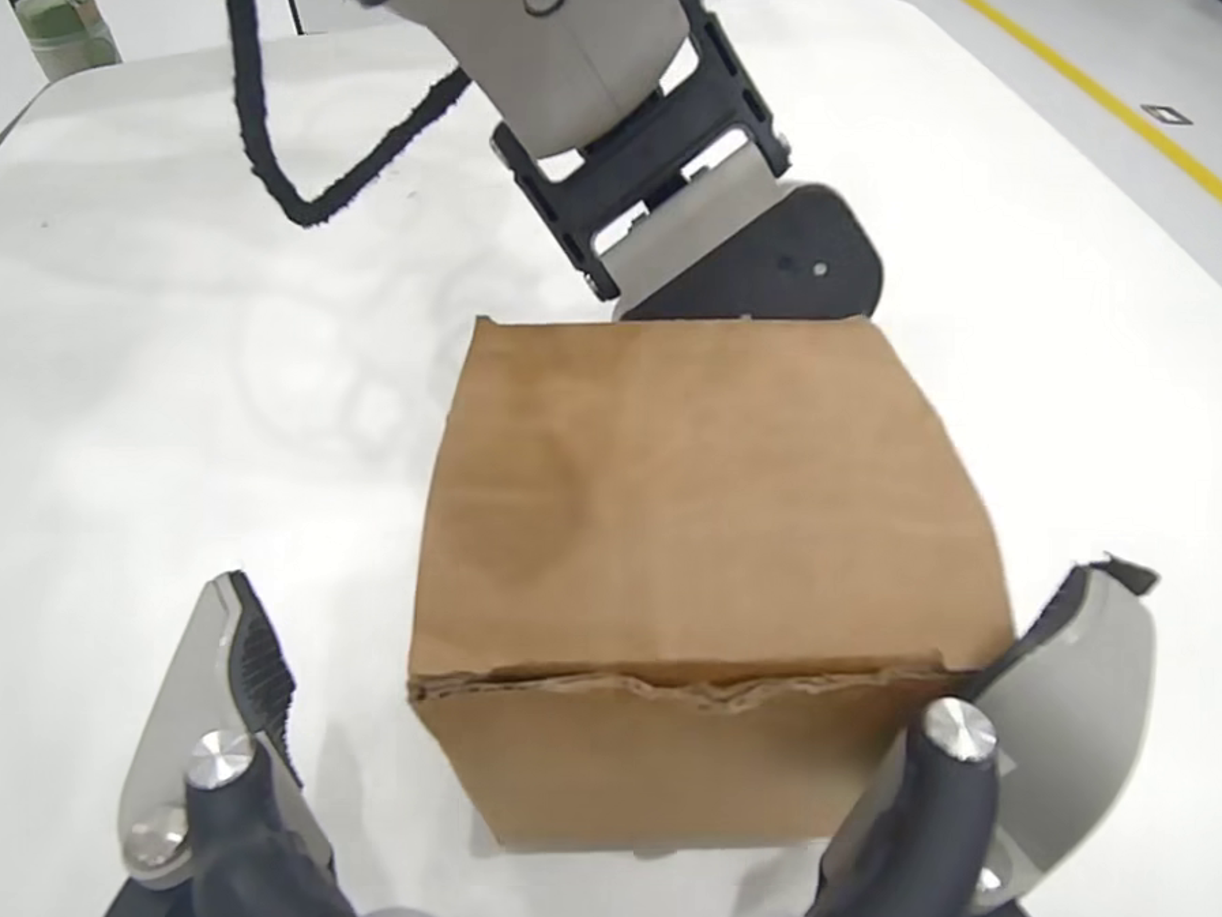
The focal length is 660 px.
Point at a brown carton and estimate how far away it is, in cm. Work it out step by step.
Position in the image: (703, 556)
Opposite edges: (418, 583), (1003, 583)
Apparent size = 1003 - 418 = 585 px
True size ≈ 7.7 cm
Depth = focal length * true size / apparent size = 660 * 7.7 / 585 = 8.7 cm
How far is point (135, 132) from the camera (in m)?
0.36
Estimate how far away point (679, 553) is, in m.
0.09
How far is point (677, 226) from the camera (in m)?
0.13
